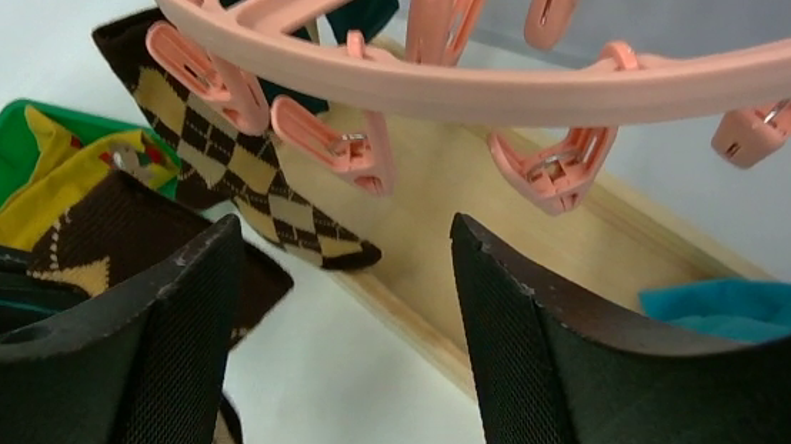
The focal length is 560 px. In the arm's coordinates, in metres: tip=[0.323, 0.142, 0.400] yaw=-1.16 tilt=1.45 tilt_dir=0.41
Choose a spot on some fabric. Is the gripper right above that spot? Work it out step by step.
Fabric: pixel (234, 164)
Spot straight below the gripper: (369, 427)
Gap right in the image: about -0.077 m
Gap up in the image: about 0.123 m
Image right, in the arm's axes = (cos(yaw), sin(yaw)) = (cos(-1.16), sin(-1.16)) = (0.399, -0.917)
Image up, in the arm's axes = (-sin(yaw), cos(yaw)) = (0.917, 0.399)
Move = gap right * image right + gap up * image up = -0.077 * (0.399, -0.917) + 0.123 * (0.917, 0.399) = (0.082, 0.120) m
Goal = tip + move = (0.323, 0.142) + (0.082, 0.120) = (0.405, 0.262) m
Distance to move = sqrt(0.082^2 + 0.120^2) = 0.145 m
Lined up (within 0.02 m)? 0.145 >= 0.02, so no
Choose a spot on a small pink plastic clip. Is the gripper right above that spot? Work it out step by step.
Small pink plastic clip: pixel (556, 176)
Spot straight below the gripper: (369, 427)
Gap right in the image: about 0.065 m
Gap up in the image: about 0.024 m
Image right, in the arm's axes = (cos(yaw), sin(yaw)) = (cos(-1.16), sin(-1.16)) = (0.399, -0.917)
Image up, in the arm's axes = (-sin(yaw), cos(yaw)) = (0.917, 0.399)
Move = gap right * image right + gap up * image up = 0.065 * (0.399, -0.917) + 0.024 * (0.917, 0.399) = (0.048, -0.050) m
Goal = tip + move = (0.323, 0.142) + (0.048, -0.050) = (0.371, 0.092) m
Distance to move = sqrt(0.048^2 + (-0.050)^2) = 0.069 m
Lined up (within 0.02 m)? 0.069 >= 0.02, so no
